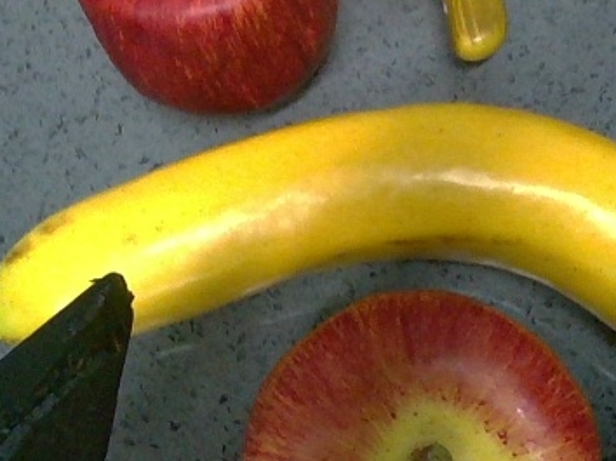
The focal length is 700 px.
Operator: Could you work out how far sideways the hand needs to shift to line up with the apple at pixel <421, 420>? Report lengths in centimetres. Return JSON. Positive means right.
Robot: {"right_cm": 0.5}
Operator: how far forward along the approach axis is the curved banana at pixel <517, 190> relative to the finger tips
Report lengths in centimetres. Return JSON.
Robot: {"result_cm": 5.5}
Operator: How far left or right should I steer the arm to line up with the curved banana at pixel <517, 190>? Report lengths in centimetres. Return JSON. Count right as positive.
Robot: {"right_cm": 3.1}
